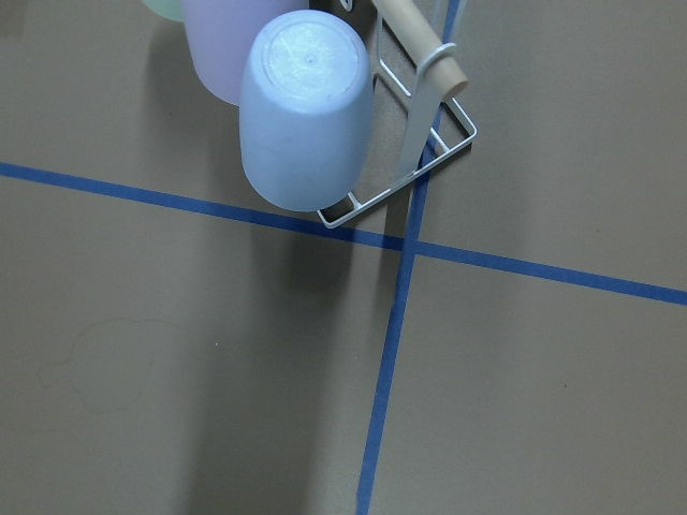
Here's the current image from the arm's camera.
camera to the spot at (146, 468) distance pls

Measured from the camera, the spot at (146, 468) is 35.6 cm away.

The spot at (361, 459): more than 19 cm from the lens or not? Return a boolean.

true

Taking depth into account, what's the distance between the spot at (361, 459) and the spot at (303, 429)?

The real-world distance between the spot at (361, 459) and the spot at (303, 429) is approximately 4.6 cm.

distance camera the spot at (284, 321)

The camera is separated from the spot at (284, 321) by 36.7 cm.

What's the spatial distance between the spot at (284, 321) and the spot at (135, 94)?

A straight line from the spot at (284, 321) to the spot at (135, 94) would be 21.4 cm long.

